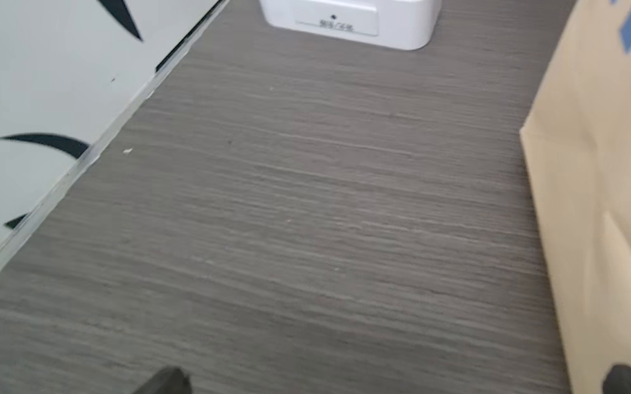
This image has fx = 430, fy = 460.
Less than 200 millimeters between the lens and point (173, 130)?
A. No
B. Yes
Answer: A
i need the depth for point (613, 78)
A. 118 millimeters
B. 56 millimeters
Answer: A
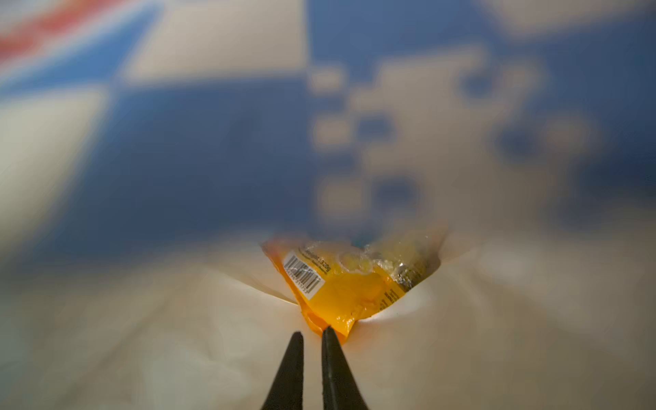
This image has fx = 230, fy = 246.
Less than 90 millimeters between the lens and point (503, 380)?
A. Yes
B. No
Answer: B
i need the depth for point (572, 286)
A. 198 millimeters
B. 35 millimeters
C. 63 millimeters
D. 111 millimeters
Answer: A
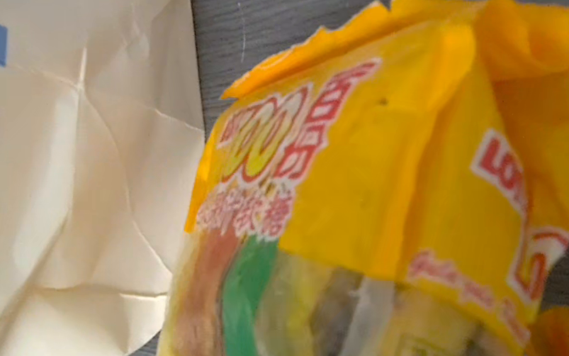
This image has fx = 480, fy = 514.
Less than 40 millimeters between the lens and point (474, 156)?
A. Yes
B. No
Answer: B
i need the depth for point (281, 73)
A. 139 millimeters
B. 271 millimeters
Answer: A
